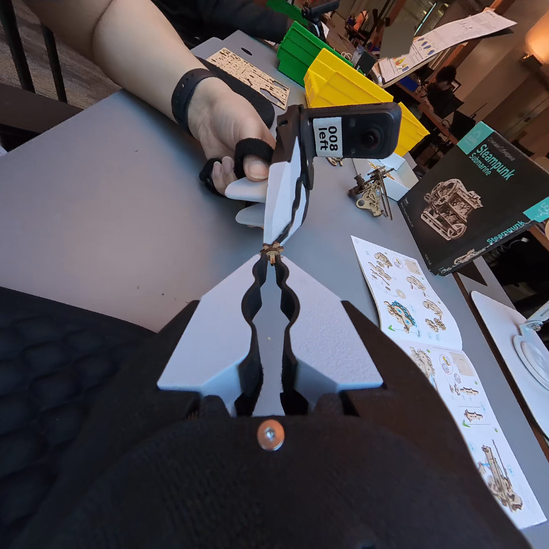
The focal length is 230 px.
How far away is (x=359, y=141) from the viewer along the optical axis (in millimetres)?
225

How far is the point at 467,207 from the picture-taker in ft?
1.160

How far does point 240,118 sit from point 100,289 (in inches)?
7.51

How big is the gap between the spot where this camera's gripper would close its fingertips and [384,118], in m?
0.164

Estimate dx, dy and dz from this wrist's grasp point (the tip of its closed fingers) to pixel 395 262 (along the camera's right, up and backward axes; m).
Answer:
(0.186, 0.005, -0.199)

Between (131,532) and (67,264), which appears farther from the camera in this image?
(67,264)

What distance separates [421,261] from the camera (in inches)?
15.59

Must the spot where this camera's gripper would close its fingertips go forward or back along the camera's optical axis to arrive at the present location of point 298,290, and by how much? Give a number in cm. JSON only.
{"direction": "back", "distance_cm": 5.3}

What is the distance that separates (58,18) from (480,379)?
2.062 feet

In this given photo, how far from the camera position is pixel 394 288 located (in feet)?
0.994

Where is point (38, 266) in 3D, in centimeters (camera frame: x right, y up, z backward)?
(-15.1, 0.5, -14.7)

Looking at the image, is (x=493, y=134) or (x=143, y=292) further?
(x=493, y=134)

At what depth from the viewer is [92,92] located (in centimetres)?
136.3

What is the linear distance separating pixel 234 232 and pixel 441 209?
36.9cm

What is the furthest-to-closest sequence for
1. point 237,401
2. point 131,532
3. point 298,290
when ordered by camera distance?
point 237,401, point 298,290, point 131,532

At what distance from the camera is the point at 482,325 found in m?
0.362

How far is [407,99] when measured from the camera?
3.558 metres

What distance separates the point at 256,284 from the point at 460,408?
0.910 feet

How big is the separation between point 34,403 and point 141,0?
40.0cm

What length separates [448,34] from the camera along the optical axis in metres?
0.971

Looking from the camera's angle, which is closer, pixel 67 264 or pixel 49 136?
pixel 67 264

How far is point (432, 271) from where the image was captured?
38.3 centimetres

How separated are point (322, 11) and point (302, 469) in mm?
1129

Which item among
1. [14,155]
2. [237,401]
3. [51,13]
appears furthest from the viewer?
[51,13]

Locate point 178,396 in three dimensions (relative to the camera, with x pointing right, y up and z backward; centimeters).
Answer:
(-2.6, -3.3, -6.2)

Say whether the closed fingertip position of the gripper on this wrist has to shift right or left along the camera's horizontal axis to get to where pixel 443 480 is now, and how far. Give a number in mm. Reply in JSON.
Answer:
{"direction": "right", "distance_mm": 34}

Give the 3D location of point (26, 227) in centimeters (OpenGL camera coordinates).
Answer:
(-16.9, 3.2, -15.7)
